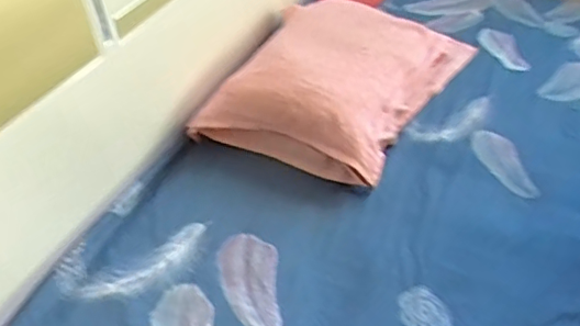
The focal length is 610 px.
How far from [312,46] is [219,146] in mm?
272

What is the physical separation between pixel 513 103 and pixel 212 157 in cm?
66.7

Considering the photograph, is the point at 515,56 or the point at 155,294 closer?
the point at 155,294

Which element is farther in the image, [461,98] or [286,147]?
[461,98]

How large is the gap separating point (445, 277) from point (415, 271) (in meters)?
0.052

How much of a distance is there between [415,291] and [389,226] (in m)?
0.148

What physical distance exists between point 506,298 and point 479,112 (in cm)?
43.5

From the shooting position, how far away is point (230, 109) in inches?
45.70

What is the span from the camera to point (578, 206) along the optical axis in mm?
1160

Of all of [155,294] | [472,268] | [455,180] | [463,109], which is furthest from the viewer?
[463,109]

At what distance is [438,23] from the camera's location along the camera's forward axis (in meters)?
1.583

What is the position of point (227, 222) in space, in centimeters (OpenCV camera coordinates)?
(-11.2, 10.7, 110.3)

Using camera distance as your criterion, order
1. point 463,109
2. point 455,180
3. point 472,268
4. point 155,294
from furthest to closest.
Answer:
1. point 463,109
2. point 455,180
3. point 472,268
4. point 155,294

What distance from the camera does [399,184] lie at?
118.9 cm

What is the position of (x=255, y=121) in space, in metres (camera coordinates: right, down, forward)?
(-0.065, -0.078, 1.152)

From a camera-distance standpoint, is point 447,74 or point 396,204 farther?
point 447,74

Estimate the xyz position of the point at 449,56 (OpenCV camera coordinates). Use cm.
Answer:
(36.7, -24.5, 141.6)

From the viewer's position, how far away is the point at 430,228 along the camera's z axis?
3.649 feet

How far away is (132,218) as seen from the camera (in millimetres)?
1093

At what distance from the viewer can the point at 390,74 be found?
4.233ft

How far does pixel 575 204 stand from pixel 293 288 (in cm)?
56.5

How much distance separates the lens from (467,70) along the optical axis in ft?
4.575

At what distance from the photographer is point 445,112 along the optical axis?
133.4 cm
